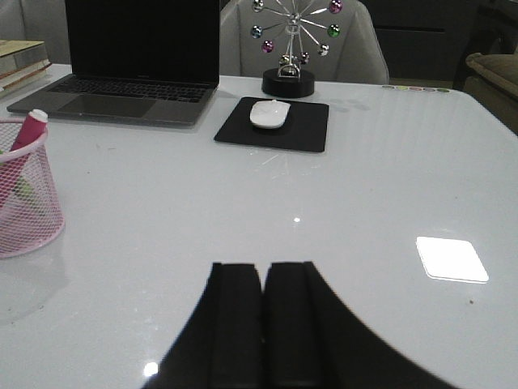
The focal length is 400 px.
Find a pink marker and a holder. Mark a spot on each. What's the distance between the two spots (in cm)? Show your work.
Pink marker: at (30, 130), depth ≈ 34.5 cm
Holder: at (28, 195), depth ≈ 35.4 cm
Difference in the image plane ≈ 5.6 cm
Depth difference = 35.4 - 34.5 = 0.9 cm
Straight-line distance = √(difference in the image plane² + depth difference²) = √(5.6² + 0.9²) = 5.7 cm
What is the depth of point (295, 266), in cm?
11.3
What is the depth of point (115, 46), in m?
0.791
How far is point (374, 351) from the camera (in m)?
0.074
